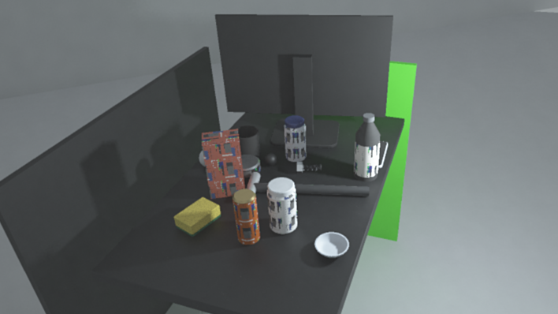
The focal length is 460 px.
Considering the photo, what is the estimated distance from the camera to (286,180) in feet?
3.617

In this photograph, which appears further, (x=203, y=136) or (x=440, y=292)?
(x=440, y=292)

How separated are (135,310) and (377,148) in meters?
0.994

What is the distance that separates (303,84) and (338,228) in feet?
1.605

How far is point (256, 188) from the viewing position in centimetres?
126.9

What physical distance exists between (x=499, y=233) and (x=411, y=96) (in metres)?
0.849

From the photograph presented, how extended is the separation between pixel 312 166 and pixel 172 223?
42.0 cm

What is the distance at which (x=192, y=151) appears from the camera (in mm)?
1774

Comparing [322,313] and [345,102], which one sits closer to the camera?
[322,313]

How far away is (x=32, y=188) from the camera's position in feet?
3.691

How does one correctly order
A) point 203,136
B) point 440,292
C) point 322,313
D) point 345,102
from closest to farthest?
point 322,313 < point 203,136 < point 345,102 < point 440,292

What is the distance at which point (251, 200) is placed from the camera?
1041mm

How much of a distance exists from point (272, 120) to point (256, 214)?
61.9 centimetres

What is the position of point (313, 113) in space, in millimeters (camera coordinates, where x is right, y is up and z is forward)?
(112, 142, 1489)

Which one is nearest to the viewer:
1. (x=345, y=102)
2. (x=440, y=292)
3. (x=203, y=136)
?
(x=203, y=136)

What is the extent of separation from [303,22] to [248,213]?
1.990 feet

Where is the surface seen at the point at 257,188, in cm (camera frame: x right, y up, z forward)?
(-5.9, -8.5, 126.9)

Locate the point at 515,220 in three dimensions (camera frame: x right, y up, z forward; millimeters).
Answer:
(1102, -295, 2084)

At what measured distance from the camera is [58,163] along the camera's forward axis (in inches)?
46.67

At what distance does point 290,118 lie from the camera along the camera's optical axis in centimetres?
135.4

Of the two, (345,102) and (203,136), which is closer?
(203,136)

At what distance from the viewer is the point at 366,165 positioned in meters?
1.265

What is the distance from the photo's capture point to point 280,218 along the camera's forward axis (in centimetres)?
110.1
